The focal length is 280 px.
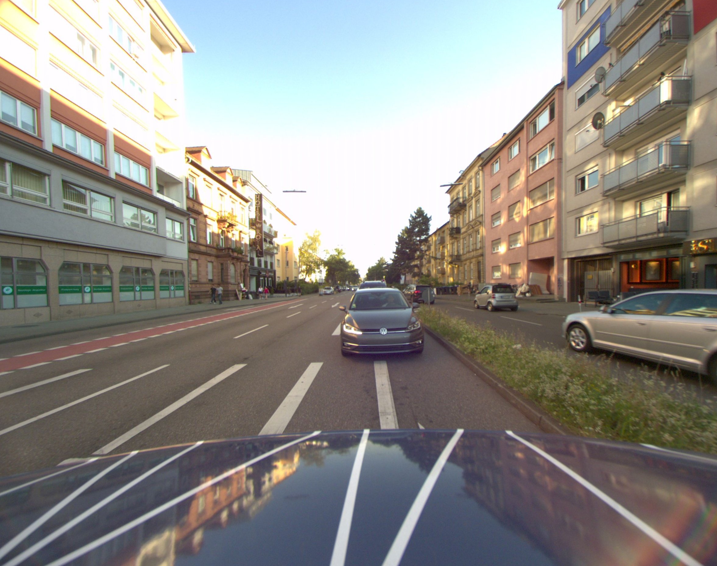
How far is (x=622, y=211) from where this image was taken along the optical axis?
15.3 meters

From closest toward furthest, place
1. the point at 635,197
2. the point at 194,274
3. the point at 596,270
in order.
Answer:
the point at 635,197, the point at 596,270, the point at 194,274

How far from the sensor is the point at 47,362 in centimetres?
727

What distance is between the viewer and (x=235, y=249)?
30547mm

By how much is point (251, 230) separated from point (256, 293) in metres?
10.1

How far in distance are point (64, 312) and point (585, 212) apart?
3043 cm

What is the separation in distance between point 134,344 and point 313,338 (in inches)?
226

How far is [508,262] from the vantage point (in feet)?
89.5

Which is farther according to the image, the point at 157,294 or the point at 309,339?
the point at 157,294

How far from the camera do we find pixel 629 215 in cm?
1498

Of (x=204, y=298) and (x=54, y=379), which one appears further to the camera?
(x=204, y=298)

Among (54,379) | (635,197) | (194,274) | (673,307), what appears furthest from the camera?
(194,274)

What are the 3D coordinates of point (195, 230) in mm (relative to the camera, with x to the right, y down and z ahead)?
(-15156, -4811, 26530)

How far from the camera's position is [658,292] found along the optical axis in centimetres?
1366

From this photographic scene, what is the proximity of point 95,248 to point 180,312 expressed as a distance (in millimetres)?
5834

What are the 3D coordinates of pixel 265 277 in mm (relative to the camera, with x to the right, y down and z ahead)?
(-14307, -768, 43481)

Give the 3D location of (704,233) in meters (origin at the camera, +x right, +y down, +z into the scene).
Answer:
(14.44, -2.06, 11.13)

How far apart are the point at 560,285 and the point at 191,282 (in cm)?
3020

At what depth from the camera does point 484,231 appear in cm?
3288

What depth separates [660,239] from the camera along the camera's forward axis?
12.0 metres

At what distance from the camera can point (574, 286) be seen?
745 inches

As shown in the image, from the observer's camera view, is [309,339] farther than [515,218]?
No

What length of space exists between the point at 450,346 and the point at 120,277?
20895mm
